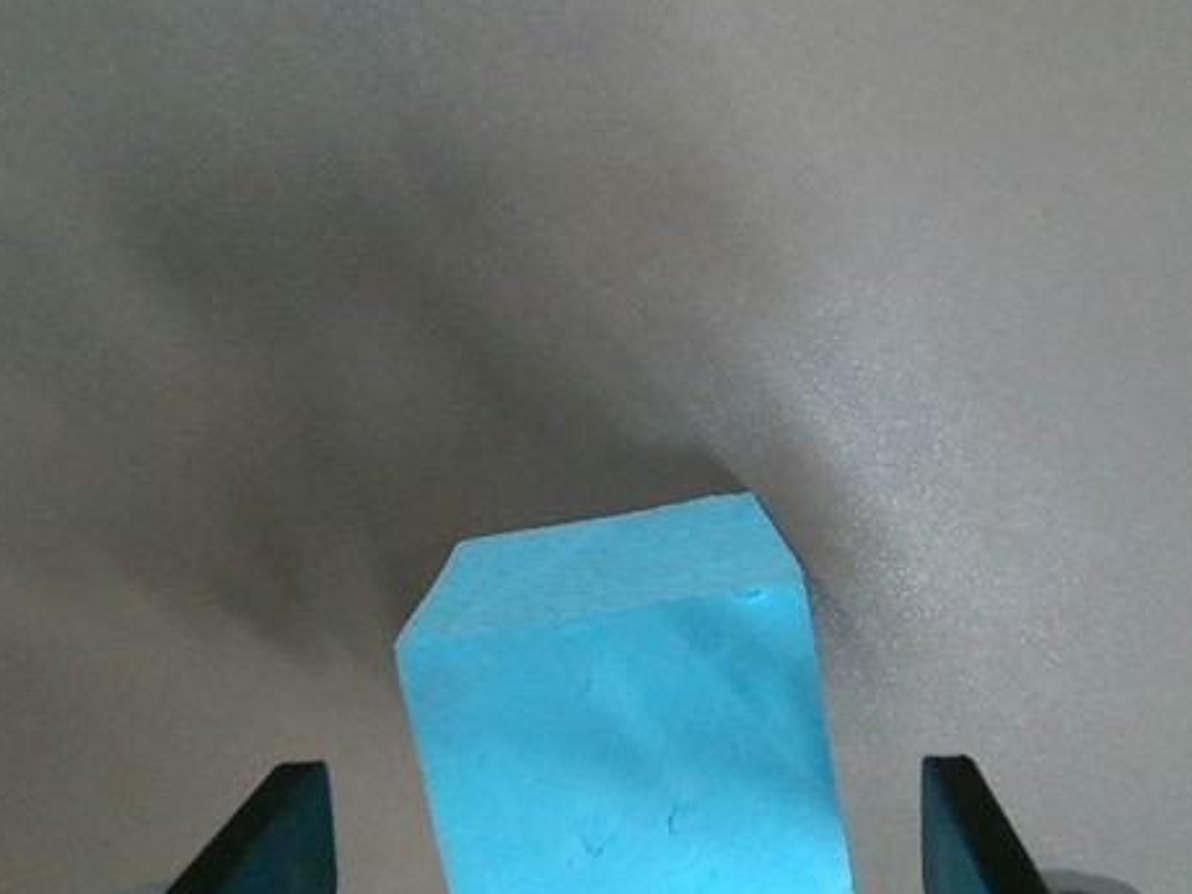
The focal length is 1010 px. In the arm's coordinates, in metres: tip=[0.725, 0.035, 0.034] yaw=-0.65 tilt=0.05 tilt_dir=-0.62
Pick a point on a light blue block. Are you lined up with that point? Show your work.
Light blue block: at (612, 685)
Where the gripper would land: (628, 770)
Offset right in the picture ~ -0.001 m
Offset up in the picture ~ 0.023 m
Picture right, in the arm's axes = (cos(yaw), sin(yaw)) = (cos(-0.65), sin(-0.65)) = (0.796, -0.605)
Picture up, in the arm's axes = (-sin(yaw), cos(yaw)) = (0.605, 0.796)
Move = offset right * picture right + offset up * picture up = -0.001 * (0.796, -0.605) + 0.023 * (0.605, 0.796) = (0.013, 0.019) m
Target = tip + move = (0.725, 0.035) + (0.013, 0.019) = (0.738, 0.054) m
Length of the move = sqrt(0.013**2 + 0.019**2) = 0.023 m
Lined up (within 0.02 m)? 0.023 >= 0.02, so no
